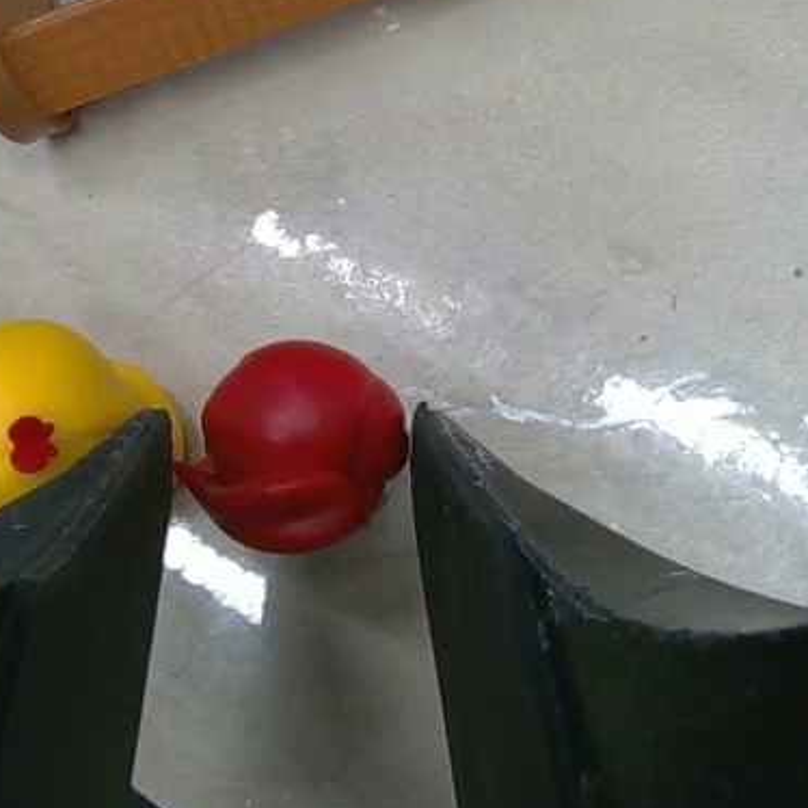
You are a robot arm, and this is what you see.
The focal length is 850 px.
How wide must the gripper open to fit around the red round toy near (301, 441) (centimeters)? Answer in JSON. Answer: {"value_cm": 3.2}
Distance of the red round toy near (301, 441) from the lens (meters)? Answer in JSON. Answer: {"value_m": 0.129}
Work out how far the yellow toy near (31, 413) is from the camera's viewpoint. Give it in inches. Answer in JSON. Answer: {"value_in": 5.6}
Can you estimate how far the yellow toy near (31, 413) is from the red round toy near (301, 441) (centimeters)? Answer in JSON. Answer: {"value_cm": 4.6}
